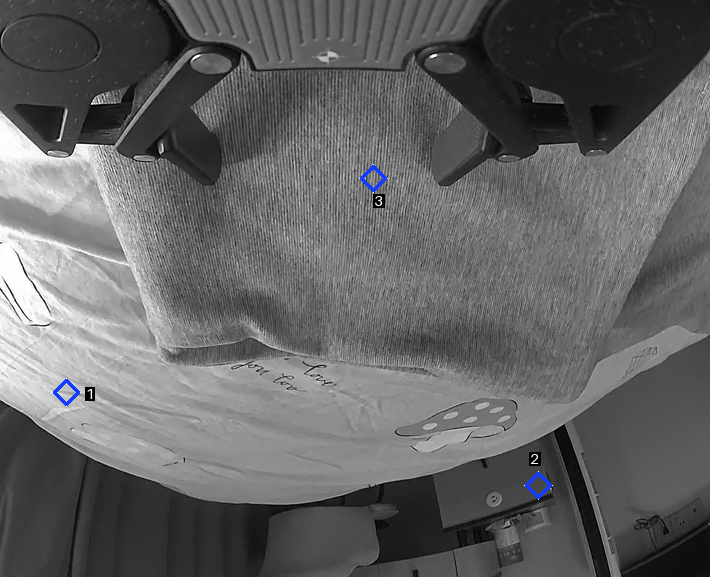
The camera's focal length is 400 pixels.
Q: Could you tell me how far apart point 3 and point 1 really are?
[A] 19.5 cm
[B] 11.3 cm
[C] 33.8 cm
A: C
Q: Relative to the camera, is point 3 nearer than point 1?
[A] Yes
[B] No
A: A
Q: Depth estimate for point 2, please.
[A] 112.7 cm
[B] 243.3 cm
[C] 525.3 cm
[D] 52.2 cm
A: A
